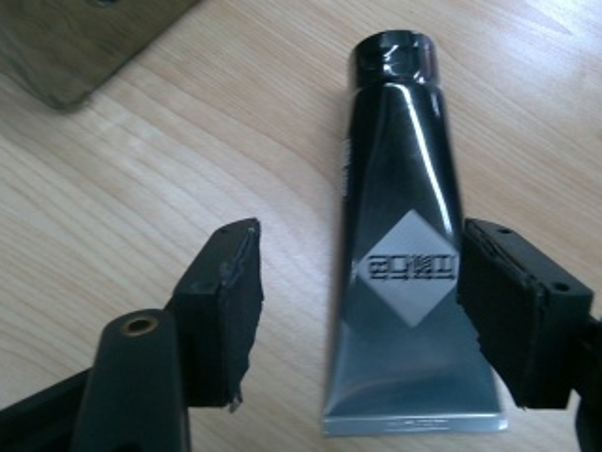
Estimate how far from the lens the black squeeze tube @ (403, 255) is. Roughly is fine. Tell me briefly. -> 14 centimeters, roughly.
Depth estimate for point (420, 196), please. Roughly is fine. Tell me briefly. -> Somewhere near 14 centimeters.
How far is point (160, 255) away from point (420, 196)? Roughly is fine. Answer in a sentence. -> It's about 10 centimeters.
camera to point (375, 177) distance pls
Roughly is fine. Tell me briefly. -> 14 centimeters.
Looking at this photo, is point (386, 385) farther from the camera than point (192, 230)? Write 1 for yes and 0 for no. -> 0
